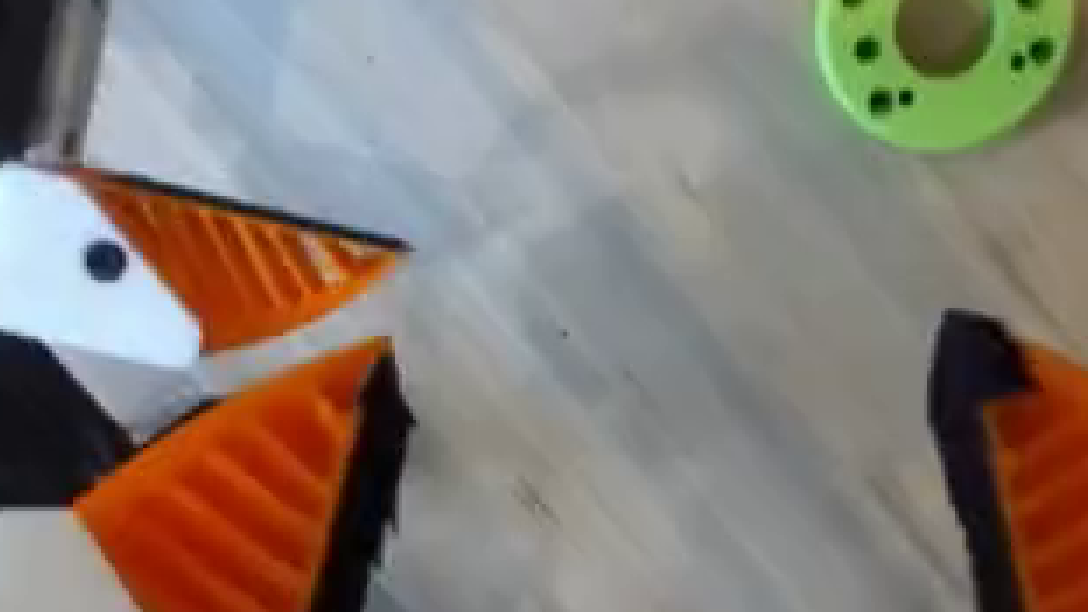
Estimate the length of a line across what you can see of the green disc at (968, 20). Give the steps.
True size ≈ 9.0 cm
Endpoints: (816, 20), (1072, 20)
Size in the image = 1072 − 816 = 256 px
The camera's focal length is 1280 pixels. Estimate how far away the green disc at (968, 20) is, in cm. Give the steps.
Depth = focal length × true size / size in the image = 1280 × 9.0 / 256 = 45.0 cm
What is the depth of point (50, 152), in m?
0.322
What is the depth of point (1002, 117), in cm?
45.9
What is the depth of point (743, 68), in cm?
47.6
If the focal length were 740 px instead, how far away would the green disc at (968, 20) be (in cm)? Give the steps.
Depth = focal length × true size / size in the image = 740 × 9.0 / 256 = 26.0 cm
